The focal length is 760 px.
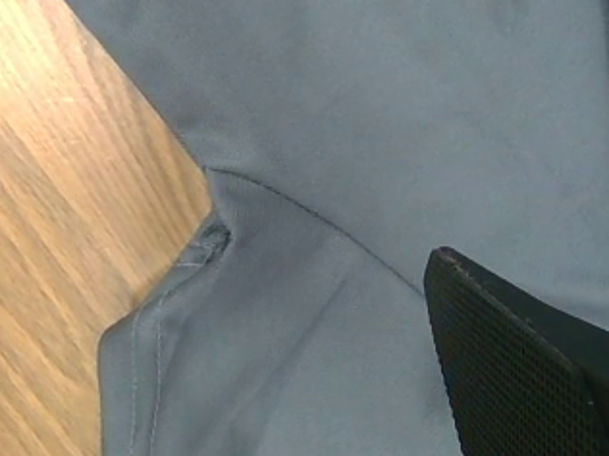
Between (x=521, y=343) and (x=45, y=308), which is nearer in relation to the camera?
(x=521, y=343)

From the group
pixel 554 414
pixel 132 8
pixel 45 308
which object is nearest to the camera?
pixel 554 414

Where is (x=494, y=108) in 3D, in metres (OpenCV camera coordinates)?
(0.054, -0.035, 0.221)

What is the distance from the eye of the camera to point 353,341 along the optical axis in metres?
0.234

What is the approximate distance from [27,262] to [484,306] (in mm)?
164

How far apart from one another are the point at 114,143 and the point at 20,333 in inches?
2.78

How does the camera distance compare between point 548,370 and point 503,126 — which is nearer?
point 548,370

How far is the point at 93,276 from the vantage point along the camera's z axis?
23.6 cm

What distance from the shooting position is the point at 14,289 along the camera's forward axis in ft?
0.781

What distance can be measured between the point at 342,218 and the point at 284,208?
0.057 ft

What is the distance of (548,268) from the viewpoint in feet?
0.755

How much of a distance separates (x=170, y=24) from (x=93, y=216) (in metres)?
0.064

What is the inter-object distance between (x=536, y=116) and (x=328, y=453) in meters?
0.120

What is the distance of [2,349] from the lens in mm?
242

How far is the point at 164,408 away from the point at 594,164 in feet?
0.477

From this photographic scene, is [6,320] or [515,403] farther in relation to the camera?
[6,320]

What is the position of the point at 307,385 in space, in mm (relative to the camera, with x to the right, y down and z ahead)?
(0, 48, 237)

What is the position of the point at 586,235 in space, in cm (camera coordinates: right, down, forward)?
(8.1, 0.2, 22.8)

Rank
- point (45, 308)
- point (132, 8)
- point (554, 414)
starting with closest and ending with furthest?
1. point (554, 414)
2. point (132, 8)
3. point (45, 308)

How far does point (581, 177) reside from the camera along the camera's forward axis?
0.738 feet

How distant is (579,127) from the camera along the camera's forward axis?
22.2 centimetres

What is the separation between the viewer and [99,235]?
0.234 metres

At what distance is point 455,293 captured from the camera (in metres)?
0.134
